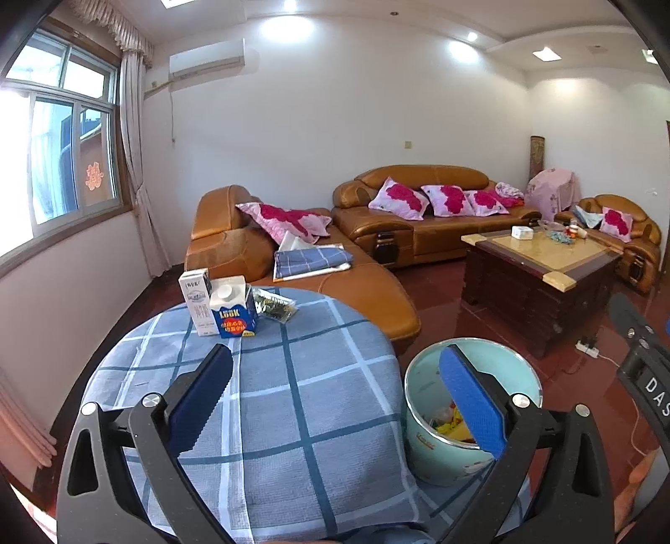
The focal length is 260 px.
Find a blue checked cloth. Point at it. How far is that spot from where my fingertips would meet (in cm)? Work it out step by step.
Where the fingertips would meet: pixel (335, 342), depth ≈ 13.1 cm
Blue checked cloth: pixel (296, 261), depth ≈ 126.7 cm
Forward = object depth − fingertip depth = 126.7 − 13.1 = 113.6 cm
Right of the fingertips ≈ -19.1 cm
Down from the fingertips ≈ -10.1 cm
Total distance = √(forward² + right² + down²) = √(113.6² + (-19.1)² + (-10.1)²) = 115.6 cm
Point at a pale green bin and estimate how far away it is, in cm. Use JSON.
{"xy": [438, 460], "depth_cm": 27.3}
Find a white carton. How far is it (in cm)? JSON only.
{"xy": [194, 282], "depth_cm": 42.1}
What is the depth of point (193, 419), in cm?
6.7
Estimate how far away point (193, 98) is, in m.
1.882
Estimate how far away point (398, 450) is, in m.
0.239
